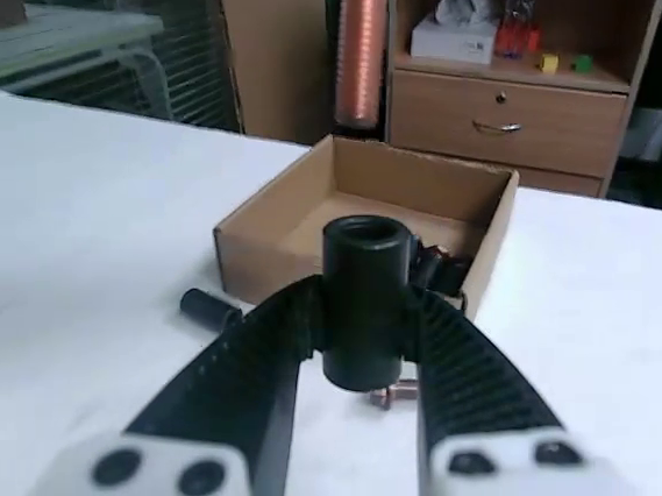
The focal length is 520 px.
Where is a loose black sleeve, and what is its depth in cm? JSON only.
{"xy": [210, 307], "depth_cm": 29.4}
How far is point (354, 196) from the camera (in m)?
0.447
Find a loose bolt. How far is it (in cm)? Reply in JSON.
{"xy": [393, 397], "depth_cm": 26.3}
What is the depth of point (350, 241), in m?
0.118
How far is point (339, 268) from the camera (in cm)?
12.0
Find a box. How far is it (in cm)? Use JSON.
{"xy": [267, 229], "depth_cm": 36.7}
